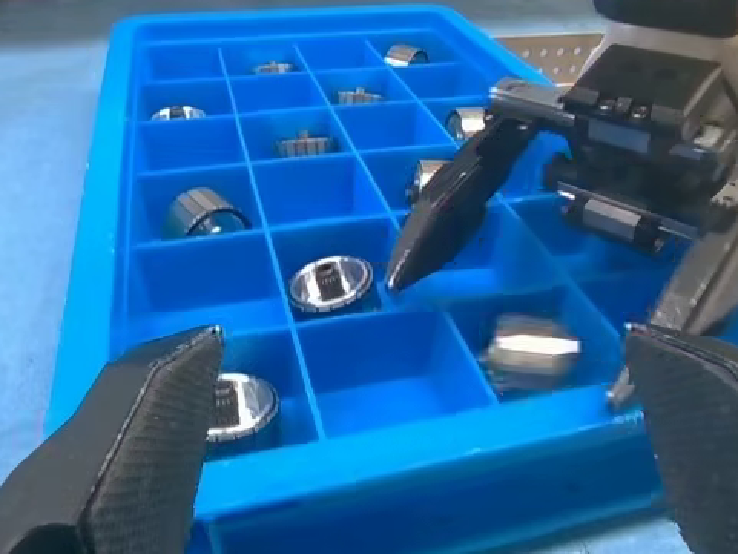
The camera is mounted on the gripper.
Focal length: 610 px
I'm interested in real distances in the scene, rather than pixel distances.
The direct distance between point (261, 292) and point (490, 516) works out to 12.6cm.
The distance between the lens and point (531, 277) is 24.2cm.
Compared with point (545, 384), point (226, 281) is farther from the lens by 3.6cm.
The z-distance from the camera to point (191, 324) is 23.2cm.
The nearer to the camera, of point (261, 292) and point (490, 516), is point (490, 516).
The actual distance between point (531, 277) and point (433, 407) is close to 7.1cm.
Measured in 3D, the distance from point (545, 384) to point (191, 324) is 13.3cm.
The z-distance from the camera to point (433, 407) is 20.7cm.
